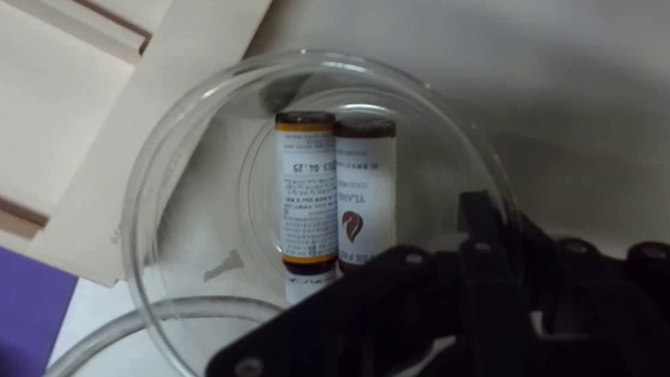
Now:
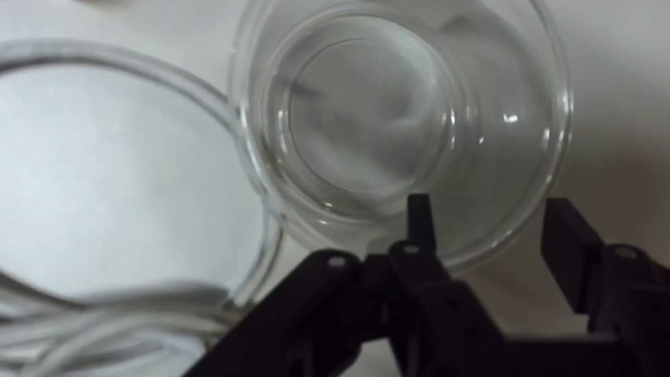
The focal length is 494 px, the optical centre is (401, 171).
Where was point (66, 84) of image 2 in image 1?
[145, 342]
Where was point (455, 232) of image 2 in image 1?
hidden
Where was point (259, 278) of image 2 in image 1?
out of view
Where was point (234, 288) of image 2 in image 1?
out of view
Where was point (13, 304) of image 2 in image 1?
out of view
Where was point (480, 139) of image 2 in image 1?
hidden
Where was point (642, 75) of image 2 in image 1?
[611, 156]
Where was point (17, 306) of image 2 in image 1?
out of view
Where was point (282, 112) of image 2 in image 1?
hidden
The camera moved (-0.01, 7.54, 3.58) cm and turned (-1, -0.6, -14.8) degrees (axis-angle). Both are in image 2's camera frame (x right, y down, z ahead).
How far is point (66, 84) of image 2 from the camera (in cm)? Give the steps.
Match in image 1: (145, 342)
Lens distortion: small
Without the rotation = (145, 342) rotated by (1, 0.6, 14.8) degrees = (119, 262)
Shift in y = 262 − 84 = 178 px
Pixels from centre = 262 − 171 = 91 px
Depth = (focal length × move down − pixels from centre × move ahead) / shift = (494 × 7.54 − 91 × 3.58) / 178 = (3724.76 − 325.78) / 178 = 3398.98 / 178 = 19.1 cm
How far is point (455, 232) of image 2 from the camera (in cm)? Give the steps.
Match in image 1: hidden, so can't triangulate
Estimated depth ≈ 24.3 cm
